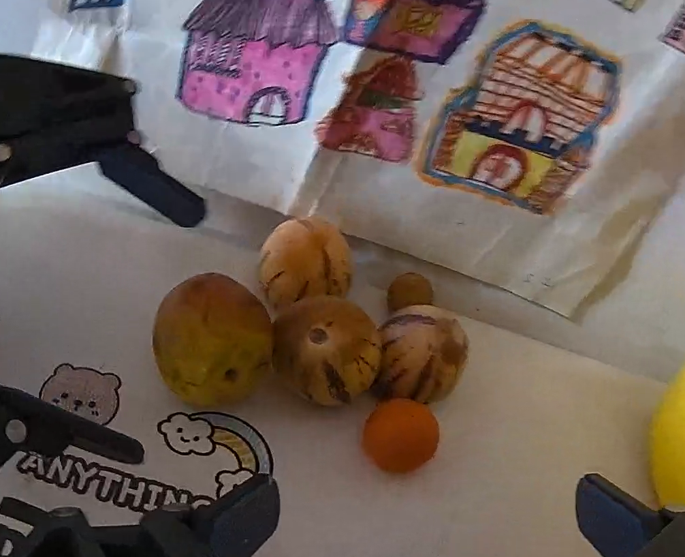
I'd like the distance from the camera to the spot at pixel (442, 316). Use a full sentence.

The range from the camera to the spot at pixel (442, 316) is 25.9 cm.

Quick one: depth of the spot at pixel (525, 373)? Use a full sentence.

The range from the camera to the spot at pixel (525, 373) is 30.7 cm.

Looking at this photo, is the spot at pixel (671, 151) or the spot at pixel (488, 265) farther from where the picture was taken? Use a full sentence.

In this photo, of the spot at pixel (671, 151) and the spot at pixel (488, 265), the more distant one is the spot at pixel (488, 265).

How far away from the viewer does the spot at pixel (157, 16) sit? Use a full sentence.

Looking through the camera, the spot at pixel (157, 16) is about 22.5 cm away.

distance camera the spot at pixel (54, 343)
Use a full sentence.

The depth of the spot at pixel (54, 343) is 23.1 cm.

